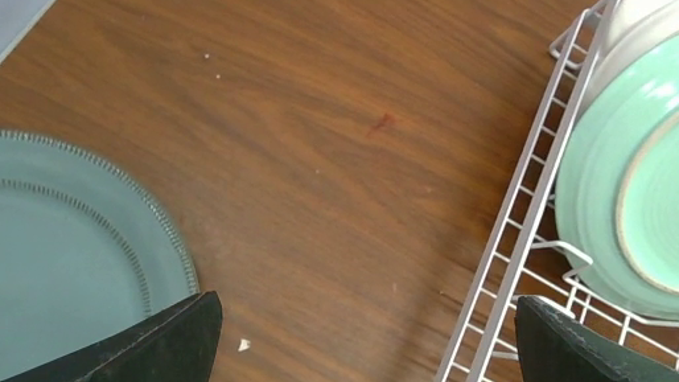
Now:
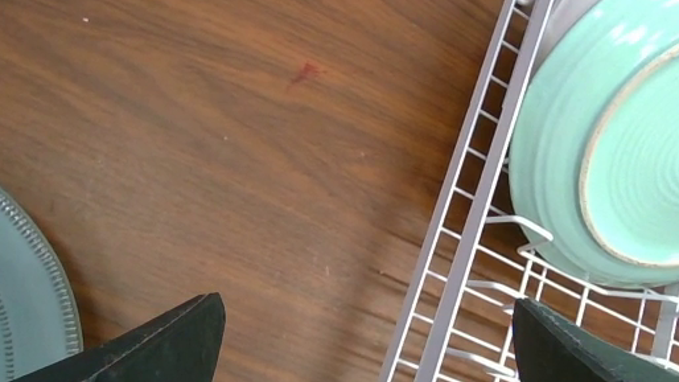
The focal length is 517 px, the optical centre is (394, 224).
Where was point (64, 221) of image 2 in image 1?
[189, 230]
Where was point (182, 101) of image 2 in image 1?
[285, 140]
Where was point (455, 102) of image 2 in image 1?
[510, 149]
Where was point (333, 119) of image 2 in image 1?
[405, 160]
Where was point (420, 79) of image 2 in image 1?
[481, 130]
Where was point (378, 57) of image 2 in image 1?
[445, 110]
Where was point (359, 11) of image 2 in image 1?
[431, 72]
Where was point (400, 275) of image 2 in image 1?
[457, 296]
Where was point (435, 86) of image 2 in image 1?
[493, 136]
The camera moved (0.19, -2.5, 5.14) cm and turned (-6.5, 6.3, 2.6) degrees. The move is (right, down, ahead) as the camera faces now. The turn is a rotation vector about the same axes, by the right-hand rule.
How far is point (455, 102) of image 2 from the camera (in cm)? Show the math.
Match in image 1: (510, 149)
Lens distortion: small
With the camera's turn undone = (510, 149) rotated by (6.5, -6.3, -2.6) degrees = (449, 86)
Shift in y = 86 - 102 = -16 px
Pixels from centre = 86 - 224 = -138 px
Depth = (focal length * move down - pixels from centre * move ahead) / shift = (517 * (-2.5) - (-138) * 5.14) / (-16) = (-1292.5 - (-709.32)) / (-16) = -583.18 / (-16) = 36.4 cm
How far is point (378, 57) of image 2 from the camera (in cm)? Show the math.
Match in image 1: (445, 110)
Lens distortion: small
With the camera's turn undone = (445, 110) rotated by (6.5, -6.3, -2.6) degrees = (382, 46)
Shift in y = 46 - 57 = -11 px
Pixels from centre = 46 - 224 = -178 px
Depth = (focal length * move down - pixels from centre * move ahead) / shift = (517 * (-2.5) - (-178) * 5.14) / (-11) = (-1292.5 - (-914.92)) / (-11) = -377.58 / (-11) = 34.3 cm
